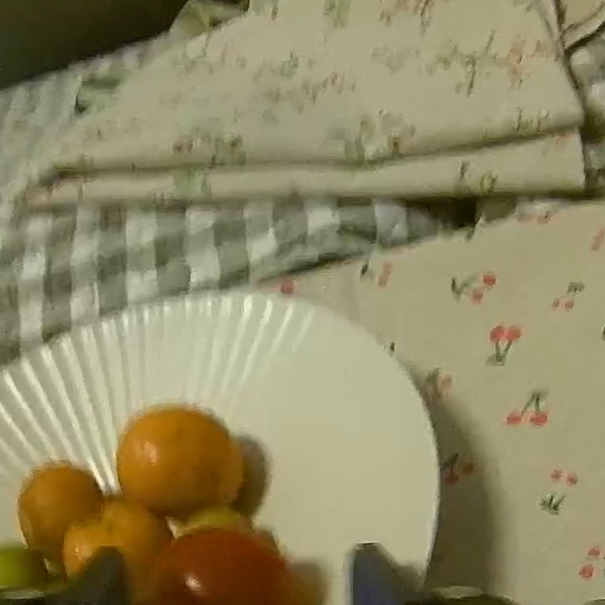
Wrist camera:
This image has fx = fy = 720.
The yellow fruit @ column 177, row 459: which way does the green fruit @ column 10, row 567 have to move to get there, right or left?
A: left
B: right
B
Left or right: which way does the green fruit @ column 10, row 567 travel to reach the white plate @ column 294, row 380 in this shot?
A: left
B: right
B
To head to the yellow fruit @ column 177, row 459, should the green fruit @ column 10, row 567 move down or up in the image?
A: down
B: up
B
